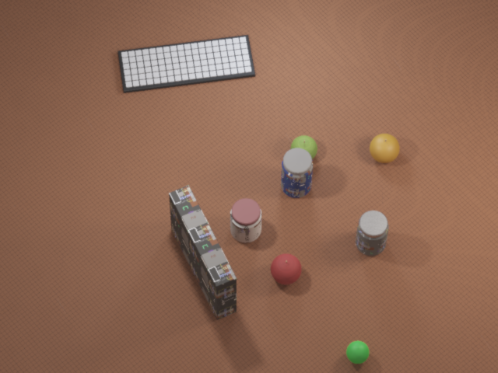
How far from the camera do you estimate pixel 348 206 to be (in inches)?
193.34

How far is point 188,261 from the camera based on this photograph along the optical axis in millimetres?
4816

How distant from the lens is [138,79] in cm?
507.2

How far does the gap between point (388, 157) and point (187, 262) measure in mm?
593

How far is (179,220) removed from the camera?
4.71m

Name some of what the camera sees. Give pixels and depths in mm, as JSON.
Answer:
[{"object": "ball", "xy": [357, 352], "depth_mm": 4656}]

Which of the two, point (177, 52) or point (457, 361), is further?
point (177, 52)

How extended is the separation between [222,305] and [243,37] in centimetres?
83.2

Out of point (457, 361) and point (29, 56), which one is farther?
point (29, 56)

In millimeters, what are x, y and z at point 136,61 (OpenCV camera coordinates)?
(-304, -339, 5103)

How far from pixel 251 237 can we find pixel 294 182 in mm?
179

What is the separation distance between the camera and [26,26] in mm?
5171

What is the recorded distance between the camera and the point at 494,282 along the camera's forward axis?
15.778 ft

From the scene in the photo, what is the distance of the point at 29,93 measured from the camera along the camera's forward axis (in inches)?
199.52

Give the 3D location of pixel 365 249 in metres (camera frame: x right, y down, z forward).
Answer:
(0.296, 0.162, 4.815)

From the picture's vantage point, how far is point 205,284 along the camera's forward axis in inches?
185.29

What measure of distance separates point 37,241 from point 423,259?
3.253 ft
